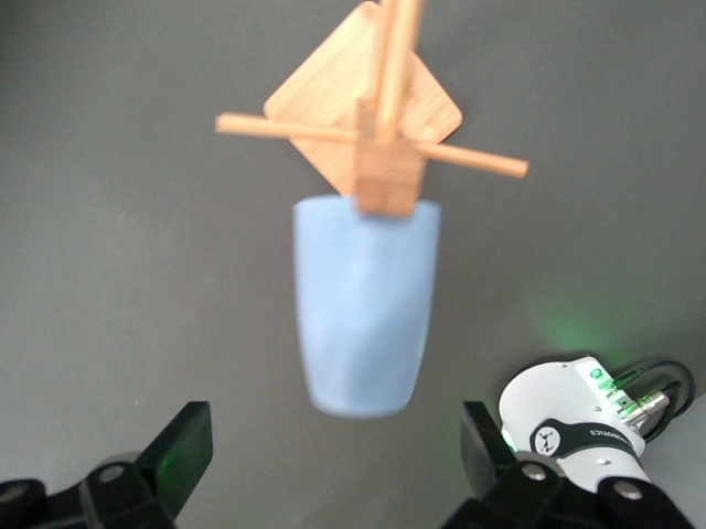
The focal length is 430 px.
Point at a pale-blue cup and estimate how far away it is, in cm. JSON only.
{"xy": [364, 267], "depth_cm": 19.7}
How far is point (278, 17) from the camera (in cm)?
43.4
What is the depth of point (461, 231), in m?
0.531
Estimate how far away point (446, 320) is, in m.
0.584
